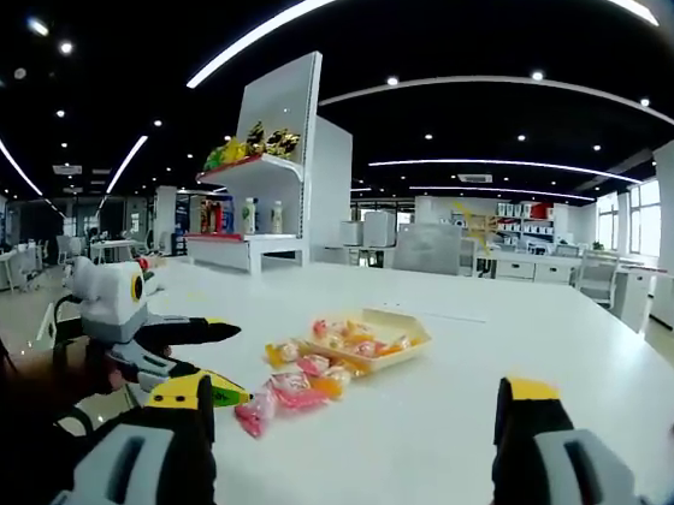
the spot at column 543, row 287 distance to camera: 791 millimeters
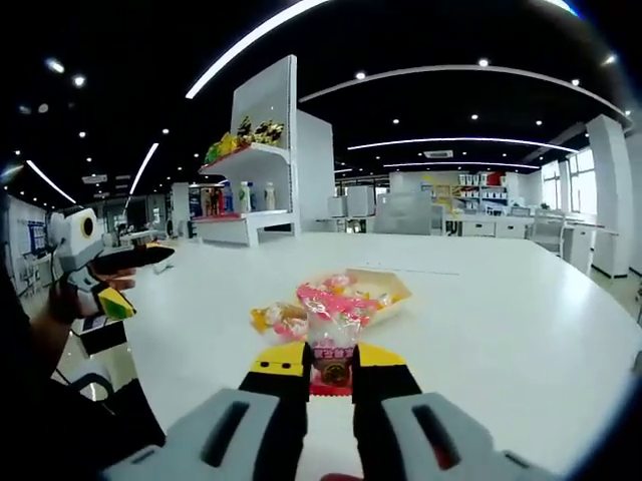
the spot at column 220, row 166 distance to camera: 1210 millimeters
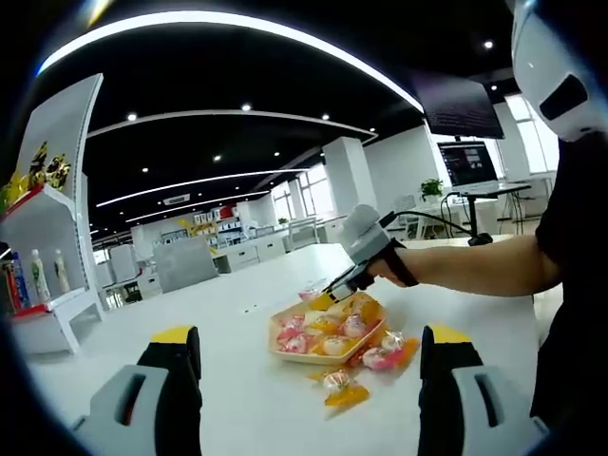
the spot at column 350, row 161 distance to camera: 4092 millimeters
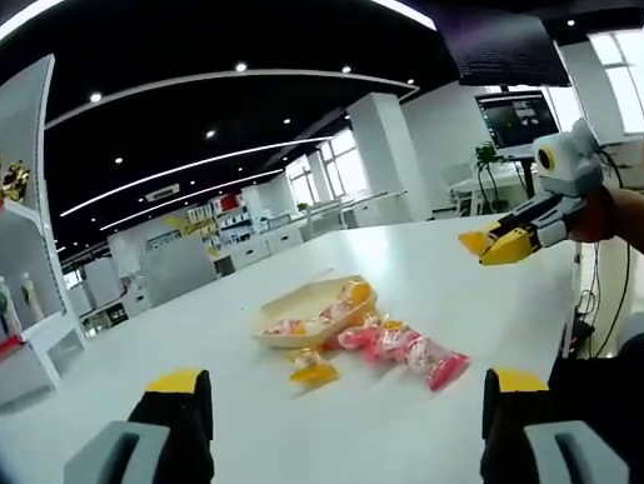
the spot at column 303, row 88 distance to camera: 3653 millimeters
